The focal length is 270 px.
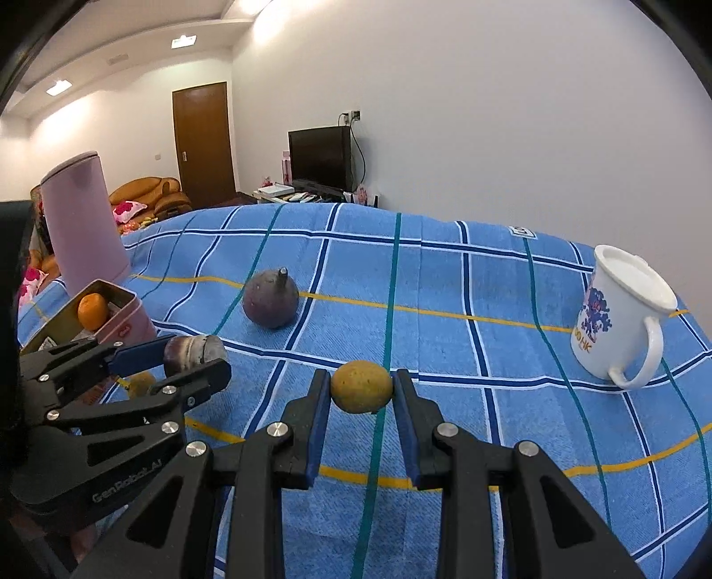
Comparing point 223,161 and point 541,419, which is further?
point 223,161

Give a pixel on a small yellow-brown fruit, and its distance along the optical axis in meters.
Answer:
(141, 384), 0.151 meters

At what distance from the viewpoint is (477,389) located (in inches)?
6.90

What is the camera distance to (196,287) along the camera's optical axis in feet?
0.922

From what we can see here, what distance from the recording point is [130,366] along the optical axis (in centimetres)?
12.0

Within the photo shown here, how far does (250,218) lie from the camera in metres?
0.331

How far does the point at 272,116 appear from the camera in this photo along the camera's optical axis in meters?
2.245

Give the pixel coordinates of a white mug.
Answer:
(623,312)

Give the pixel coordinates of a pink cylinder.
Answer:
(82, 223)

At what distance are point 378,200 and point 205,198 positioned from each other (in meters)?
3.343

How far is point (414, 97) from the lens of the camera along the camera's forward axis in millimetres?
1106

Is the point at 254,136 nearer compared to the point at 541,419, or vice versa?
the point at 541,419

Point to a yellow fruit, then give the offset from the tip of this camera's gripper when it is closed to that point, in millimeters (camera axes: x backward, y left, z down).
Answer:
(362, 385), offset (21, 0, -4)

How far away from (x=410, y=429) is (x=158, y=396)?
104 millimetres

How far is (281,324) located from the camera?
0.232m

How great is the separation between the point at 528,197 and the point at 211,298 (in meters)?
1.189

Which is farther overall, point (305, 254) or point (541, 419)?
point (305, 254)

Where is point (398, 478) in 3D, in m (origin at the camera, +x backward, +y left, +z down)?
(-0.129, -0.022, 0.095)

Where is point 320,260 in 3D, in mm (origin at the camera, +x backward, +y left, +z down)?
(-288, 41, -49)

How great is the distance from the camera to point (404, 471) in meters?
0.131

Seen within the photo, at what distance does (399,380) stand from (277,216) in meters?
0.287
